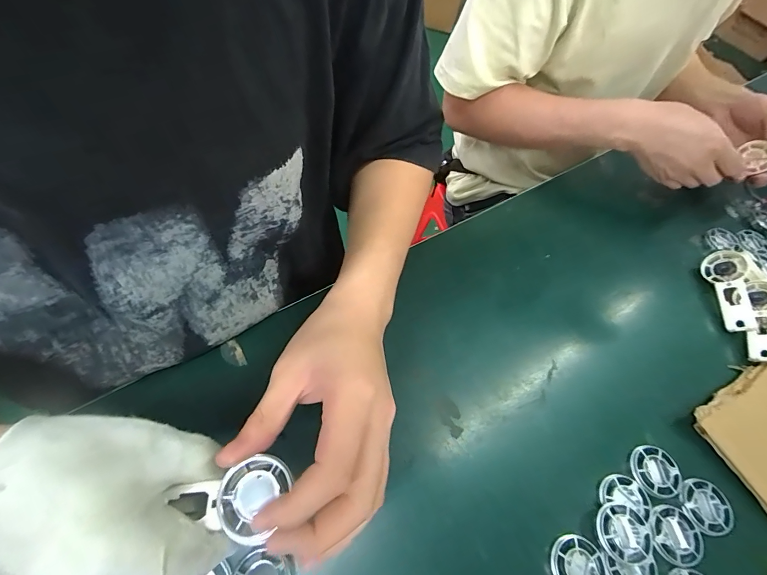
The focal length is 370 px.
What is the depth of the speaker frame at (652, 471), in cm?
30.3
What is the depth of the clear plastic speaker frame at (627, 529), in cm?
27.3
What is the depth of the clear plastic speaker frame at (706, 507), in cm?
29.2
